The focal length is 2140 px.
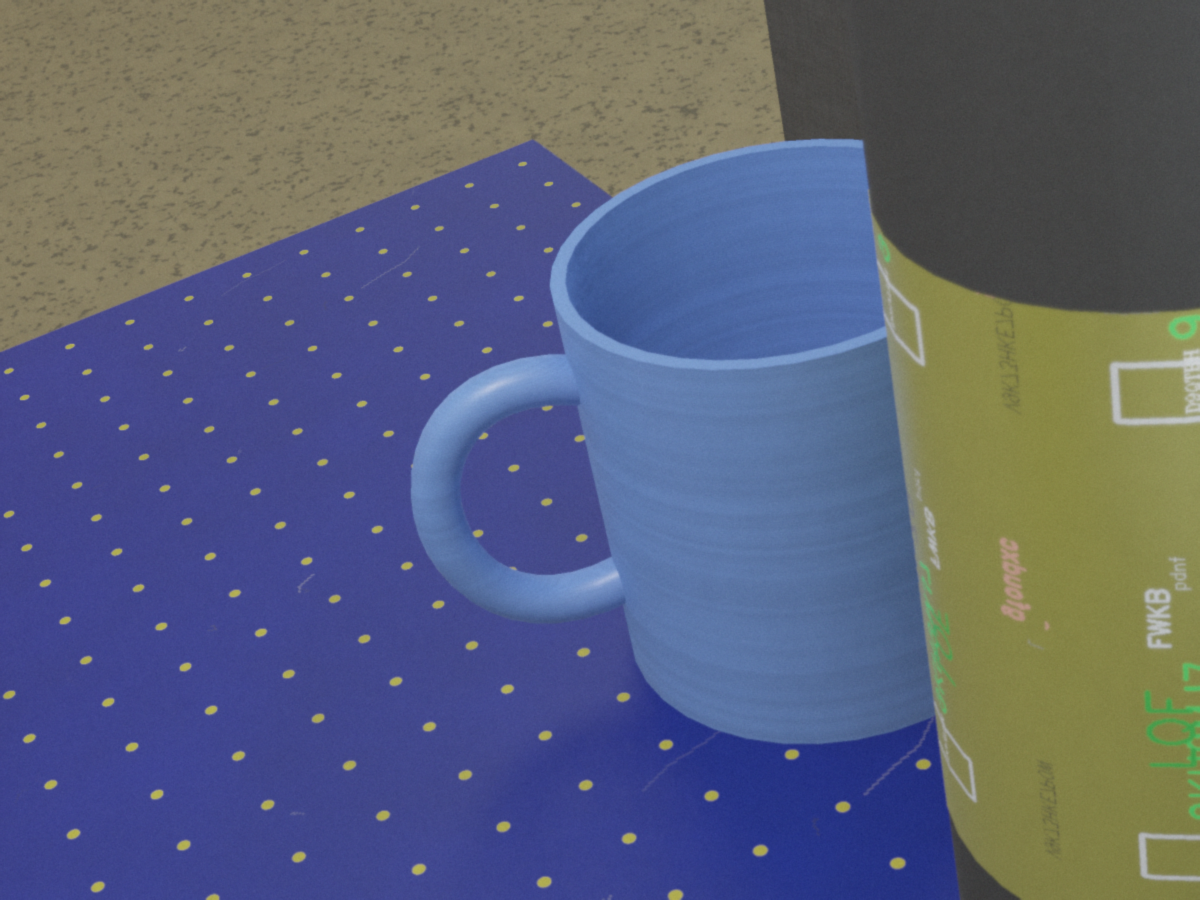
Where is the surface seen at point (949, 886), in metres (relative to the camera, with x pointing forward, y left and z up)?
(0.386, -0.063, -0.079)

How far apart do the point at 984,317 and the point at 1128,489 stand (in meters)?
0.029

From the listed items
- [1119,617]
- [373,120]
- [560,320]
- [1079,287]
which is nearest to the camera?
[1079,287]

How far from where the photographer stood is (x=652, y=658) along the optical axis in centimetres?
43.7

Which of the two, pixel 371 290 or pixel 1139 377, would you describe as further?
pixel 371 290

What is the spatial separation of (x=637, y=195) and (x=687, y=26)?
86.32 inches

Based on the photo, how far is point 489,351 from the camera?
57.1 cm

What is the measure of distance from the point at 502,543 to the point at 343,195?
75.42 inches

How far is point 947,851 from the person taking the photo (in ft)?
1.289

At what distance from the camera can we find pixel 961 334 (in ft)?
0.888

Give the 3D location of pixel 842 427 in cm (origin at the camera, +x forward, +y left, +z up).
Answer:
(38.1, -4.3, 0.4)

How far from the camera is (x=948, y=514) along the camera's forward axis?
294 millimetres

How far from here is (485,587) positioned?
43.0 centimetres

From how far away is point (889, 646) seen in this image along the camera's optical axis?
0.410 m

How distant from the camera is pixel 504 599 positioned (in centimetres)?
43.2

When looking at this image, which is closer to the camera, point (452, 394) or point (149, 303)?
point (452, 394)

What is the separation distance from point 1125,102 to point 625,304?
0.695 feet

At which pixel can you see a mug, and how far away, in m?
[722,453], 0.386 m
